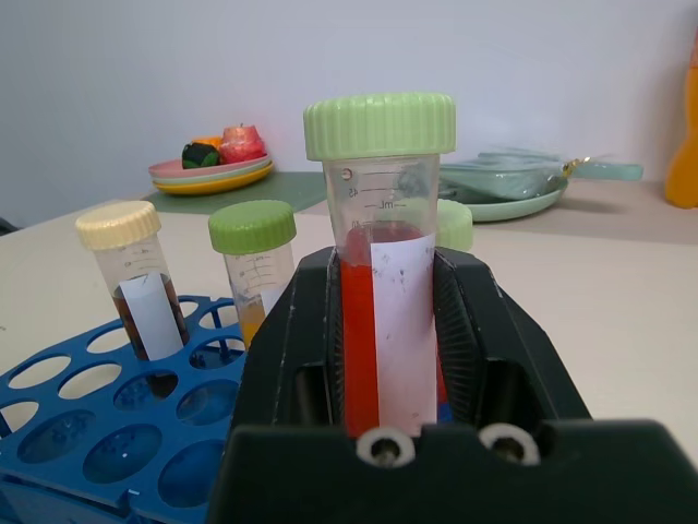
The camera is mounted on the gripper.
Operator: Depth reading at the green cap seen at (390, 124)?
Robot: 7.9 cm
Operator: How much jaw opening does the green cap seen at (390, 124) require?
Robot: 1.1 cm
Operator: Along whichever side is longest, how long is the green cap seen at (390, 124)?
Robot: 3.0 cm
